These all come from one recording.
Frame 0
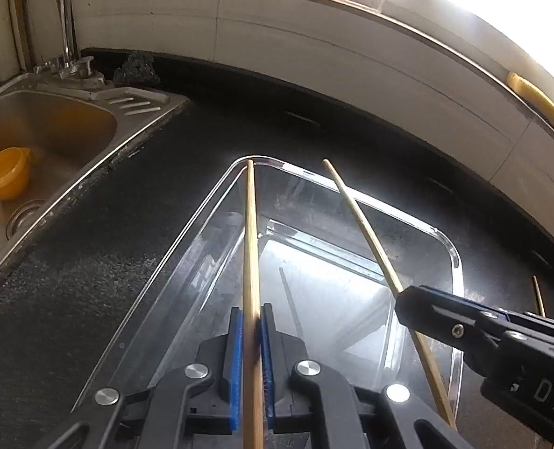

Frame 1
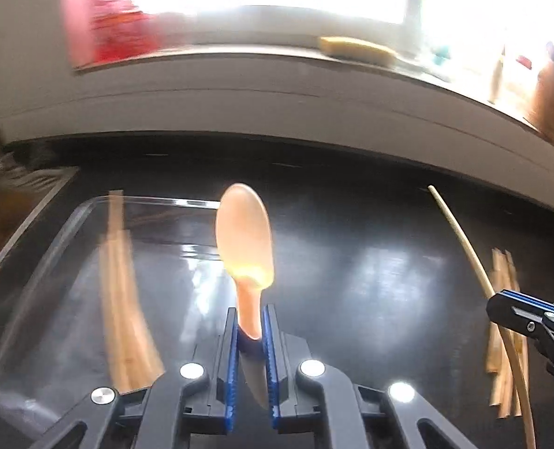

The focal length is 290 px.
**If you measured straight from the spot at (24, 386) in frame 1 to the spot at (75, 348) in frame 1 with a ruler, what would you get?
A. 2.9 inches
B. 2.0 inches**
A

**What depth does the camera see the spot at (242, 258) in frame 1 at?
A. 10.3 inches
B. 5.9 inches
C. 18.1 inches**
B

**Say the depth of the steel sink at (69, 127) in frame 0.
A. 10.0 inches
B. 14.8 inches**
B

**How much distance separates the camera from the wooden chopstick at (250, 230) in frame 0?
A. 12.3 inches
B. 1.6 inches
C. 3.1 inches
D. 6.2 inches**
D

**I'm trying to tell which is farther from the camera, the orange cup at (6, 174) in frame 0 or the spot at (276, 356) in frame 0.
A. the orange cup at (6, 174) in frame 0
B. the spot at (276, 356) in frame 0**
A

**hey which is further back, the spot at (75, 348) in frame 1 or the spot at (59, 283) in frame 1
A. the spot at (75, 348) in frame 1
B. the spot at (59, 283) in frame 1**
B

